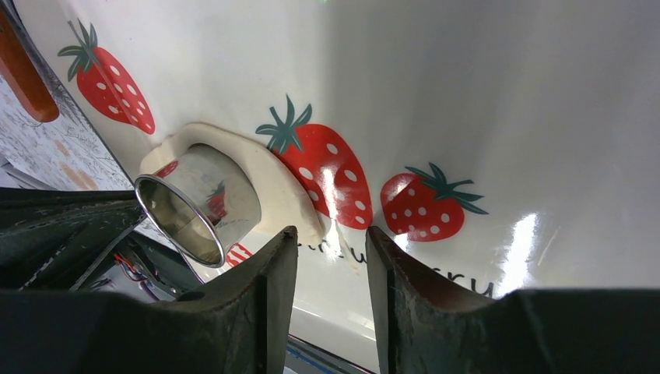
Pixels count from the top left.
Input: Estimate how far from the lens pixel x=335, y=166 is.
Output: The camera is 136 mm from pixel x=335, y=166.
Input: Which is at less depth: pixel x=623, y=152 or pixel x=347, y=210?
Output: Pixel x=623, y=152 is closer.
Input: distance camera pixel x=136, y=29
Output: Looks like 149 mm.
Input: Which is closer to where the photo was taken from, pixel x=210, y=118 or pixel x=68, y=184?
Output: Pixel x=210, y=118.
